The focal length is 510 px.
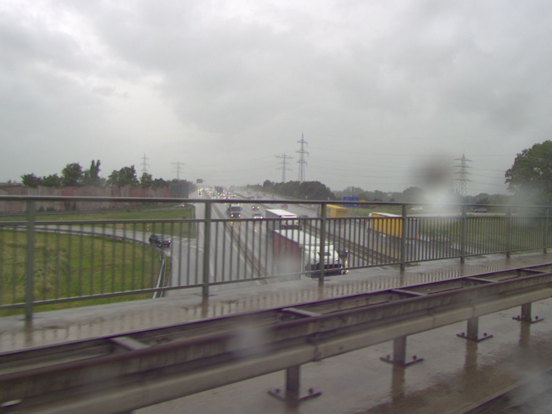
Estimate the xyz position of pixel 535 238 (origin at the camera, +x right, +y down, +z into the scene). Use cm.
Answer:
(716, 84, 1418)

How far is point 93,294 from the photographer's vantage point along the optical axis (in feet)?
126

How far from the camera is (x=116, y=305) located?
3404 cm

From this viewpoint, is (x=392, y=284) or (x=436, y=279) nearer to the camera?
(x=392, y=284)

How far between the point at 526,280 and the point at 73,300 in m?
34.8

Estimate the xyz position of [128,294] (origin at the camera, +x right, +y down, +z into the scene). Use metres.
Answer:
(-11.04, 6.24, 38.15)

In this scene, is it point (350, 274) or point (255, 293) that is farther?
point (255, 293)

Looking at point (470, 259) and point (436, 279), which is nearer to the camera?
point (436, 279)

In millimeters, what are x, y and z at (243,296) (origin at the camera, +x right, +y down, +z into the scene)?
(-2435, 6455, 38432)

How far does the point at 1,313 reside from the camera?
29.2 m

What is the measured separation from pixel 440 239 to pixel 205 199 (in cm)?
617

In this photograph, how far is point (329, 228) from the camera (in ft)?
29.1

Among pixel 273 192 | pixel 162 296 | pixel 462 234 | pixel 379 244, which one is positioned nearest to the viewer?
pixel 273 192

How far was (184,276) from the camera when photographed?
6969mm

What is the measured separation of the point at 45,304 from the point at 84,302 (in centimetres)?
257

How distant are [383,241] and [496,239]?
15.5ft

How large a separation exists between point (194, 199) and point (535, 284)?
433 cm

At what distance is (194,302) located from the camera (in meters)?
36.0

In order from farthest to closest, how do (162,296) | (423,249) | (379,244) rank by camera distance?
(162,296), (423,249), (379,244)

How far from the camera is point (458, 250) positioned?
11540 millimetres

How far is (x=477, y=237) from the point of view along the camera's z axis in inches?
479

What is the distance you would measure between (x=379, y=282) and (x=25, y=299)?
3185cm

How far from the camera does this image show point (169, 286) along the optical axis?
136ft
